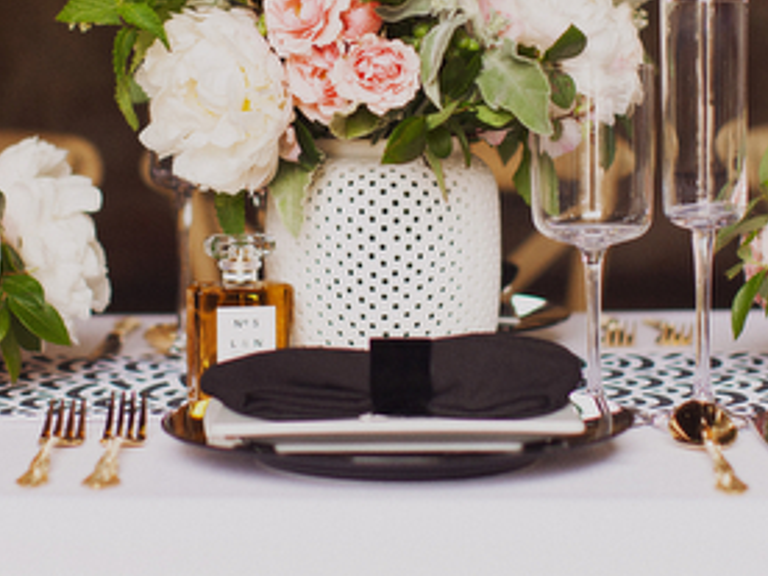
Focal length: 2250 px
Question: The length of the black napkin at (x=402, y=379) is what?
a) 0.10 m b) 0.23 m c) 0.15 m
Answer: b)

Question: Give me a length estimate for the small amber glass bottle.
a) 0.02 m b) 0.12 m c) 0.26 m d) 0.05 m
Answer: b)

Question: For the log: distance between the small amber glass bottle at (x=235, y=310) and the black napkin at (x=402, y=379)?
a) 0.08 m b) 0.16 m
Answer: b)

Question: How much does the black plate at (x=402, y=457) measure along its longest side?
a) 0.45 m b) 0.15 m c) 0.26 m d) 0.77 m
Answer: c)

